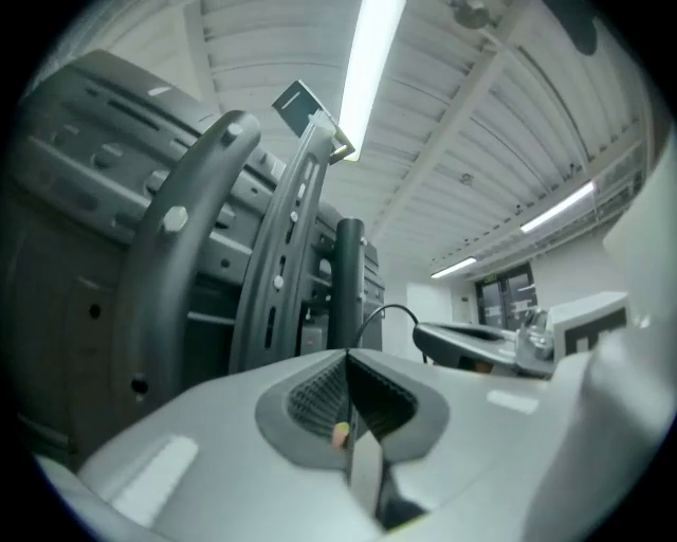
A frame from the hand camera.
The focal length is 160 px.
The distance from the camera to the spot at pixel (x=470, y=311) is 371 centimeters.
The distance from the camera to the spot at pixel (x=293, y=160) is 21 centimeters.
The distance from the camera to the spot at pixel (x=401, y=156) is 133 centimeters.
